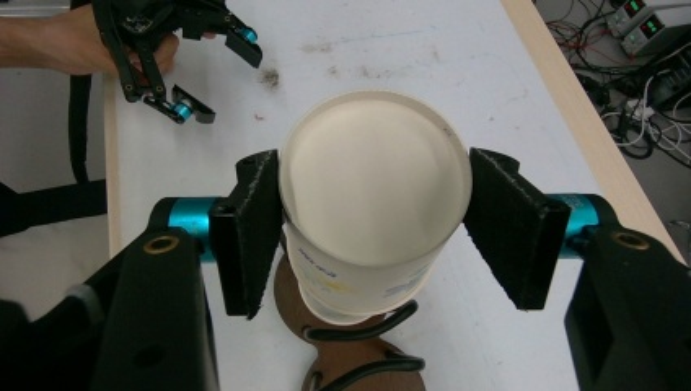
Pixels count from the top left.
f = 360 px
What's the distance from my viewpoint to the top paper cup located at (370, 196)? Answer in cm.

10 cm

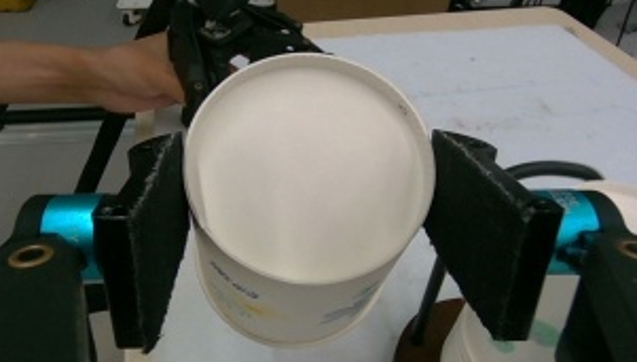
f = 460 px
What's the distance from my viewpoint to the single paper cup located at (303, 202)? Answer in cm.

11 cm

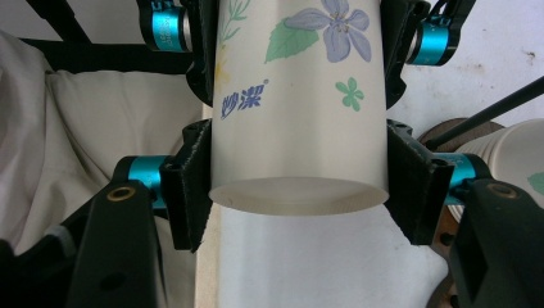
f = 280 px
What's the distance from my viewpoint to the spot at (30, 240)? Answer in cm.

28 cm

